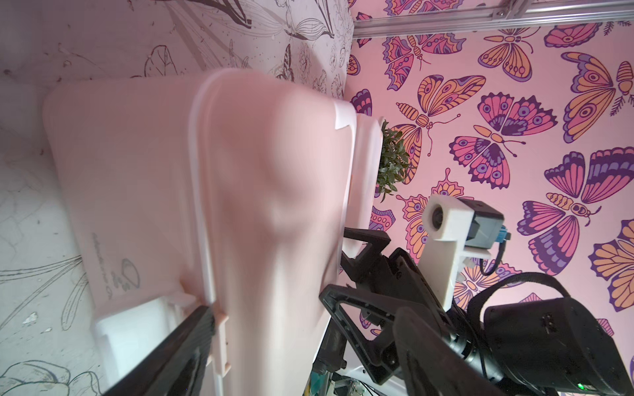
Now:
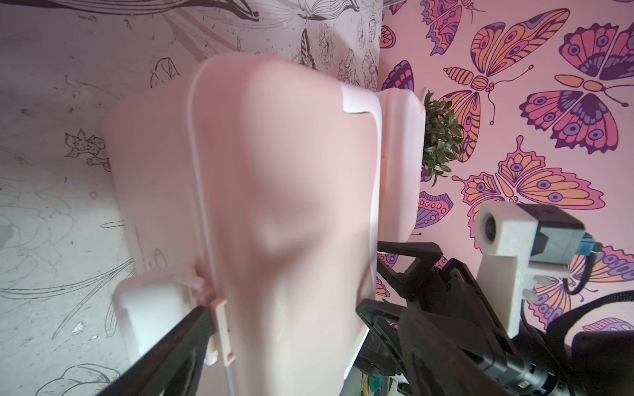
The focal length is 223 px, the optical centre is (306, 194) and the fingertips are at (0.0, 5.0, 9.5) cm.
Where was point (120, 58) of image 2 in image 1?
[118, 37]
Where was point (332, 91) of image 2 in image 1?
[329, 113]
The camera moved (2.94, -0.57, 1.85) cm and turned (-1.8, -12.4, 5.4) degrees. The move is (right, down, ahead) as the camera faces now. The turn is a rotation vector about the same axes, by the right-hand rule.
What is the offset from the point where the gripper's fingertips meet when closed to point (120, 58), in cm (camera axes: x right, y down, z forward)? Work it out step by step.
Match in image 1: (118, 37)
Lens distortion: small
Corrected for the turn = (118, 37) rotated by (1.8, 12.4, -5.4) degrees = (174, 64)
Shift in x = 174 − 120 = 54 px
Pixels from centre = 174 − 306 = -132 px
Depth = (focal length × move right − pixels from centre × move ahead) ÷ shift = (223 × 2.94 − (-132) × 1.85) ÷ 54 = (655.62 − (-244.2)) ÷ 54 = 899.82 ÷ 54 = 16.7 cm
Right of the camera ≈ -14.0 cm
Down from the camera ≈ -9.6 cm
Offset = (right, down, depth) − fingertips = (-14.0, -9.6, 16.7) − (0.0, 5.0, 9.5) = (-14.0, -14.6, 7.2) cm
Would closing now pinch that exact spot? no
